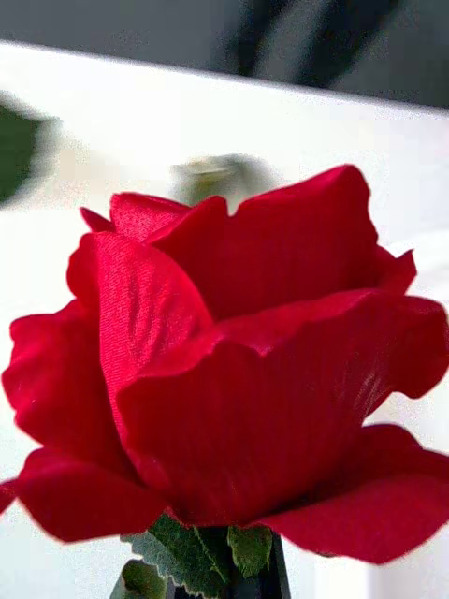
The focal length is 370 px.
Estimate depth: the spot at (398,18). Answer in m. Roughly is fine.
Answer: About 1.38 meters.
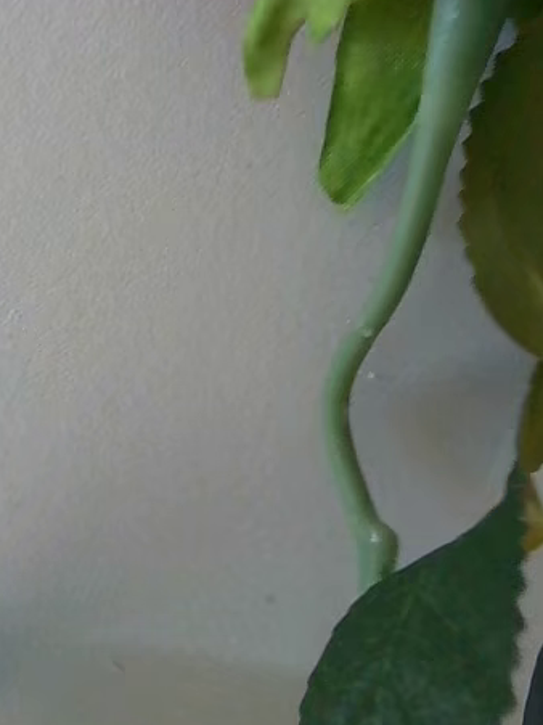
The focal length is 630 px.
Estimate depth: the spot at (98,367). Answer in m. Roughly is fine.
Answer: About 0.10 meters.
